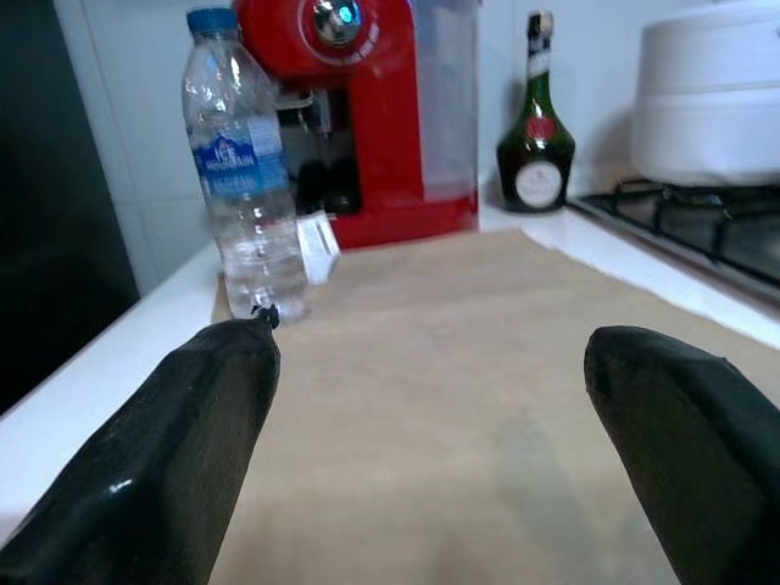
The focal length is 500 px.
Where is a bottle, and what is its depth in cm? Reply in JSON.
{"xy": [232, 121], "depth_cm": 31.0}
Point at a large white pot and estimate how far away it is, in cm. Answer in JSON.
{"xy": [705, 128], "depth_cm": 50.6}
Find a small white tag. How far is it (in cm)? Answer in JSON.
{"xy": [321, 250], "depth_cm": 46.4}
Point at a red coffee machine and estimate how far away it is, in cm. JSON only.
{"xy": [391, 60], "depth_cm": 45.8}
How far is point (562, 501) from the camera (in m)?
0.194
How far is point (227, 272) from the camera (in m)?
0.362
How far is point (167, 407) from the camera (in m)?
0.064
